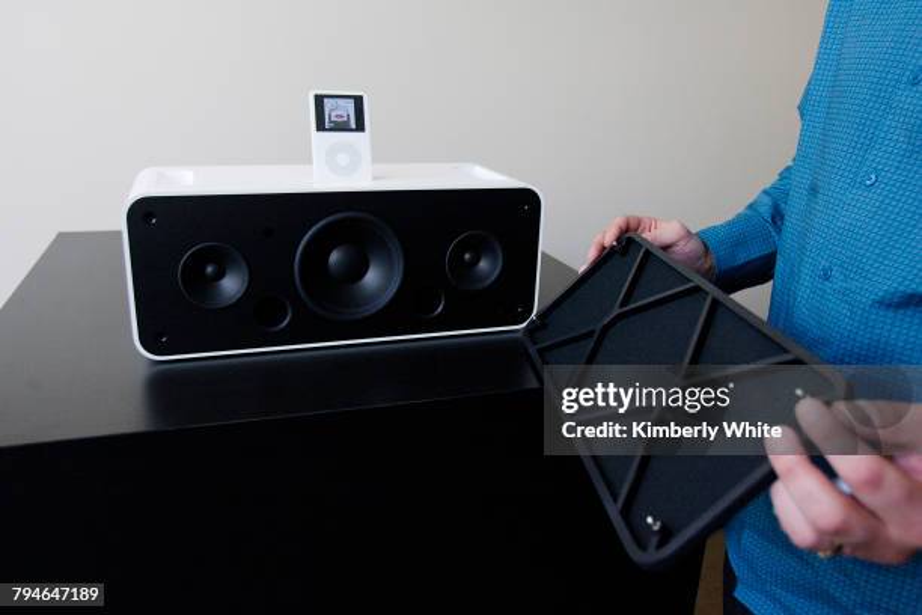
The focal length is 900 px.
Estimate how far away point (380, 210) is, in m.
0.907
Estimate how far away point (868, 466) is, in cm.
58.5
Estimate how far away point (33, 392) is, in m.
0.818
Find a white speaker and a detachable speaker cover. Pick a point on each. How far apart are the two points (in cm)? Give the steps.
White speaker: at (326, 258), depth ≈ 92.0 cm
Detachable speaker cover: at (663, 335), depth ≈ 76.9 cm
Gap in the image plane ≈ 31.8 cm
Depth gap = 92.0 − 76.9 = 15.1 cm
Straight-line distance = √(gap in the image plane² + depth gap²) = √(31.8² + 15.1²) = 35.2 cm
